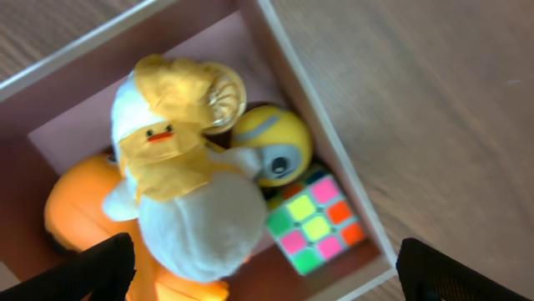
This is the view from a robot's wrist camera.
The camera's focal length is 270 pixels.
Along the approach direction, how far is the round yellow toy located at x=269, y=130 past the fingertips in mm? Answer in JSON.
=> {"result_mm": 89}
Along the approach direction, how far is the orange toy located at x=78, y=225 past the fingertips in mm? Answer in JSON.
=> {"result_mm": 55}
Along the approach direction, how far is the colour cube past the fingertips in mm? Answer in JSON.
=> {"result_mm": 73}
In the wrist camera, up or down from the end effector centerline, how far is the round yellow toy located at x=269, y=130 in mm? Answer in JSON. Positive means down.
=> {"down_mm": -9}
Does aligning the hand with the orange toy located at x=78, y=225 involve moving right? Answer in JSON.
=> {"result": false}
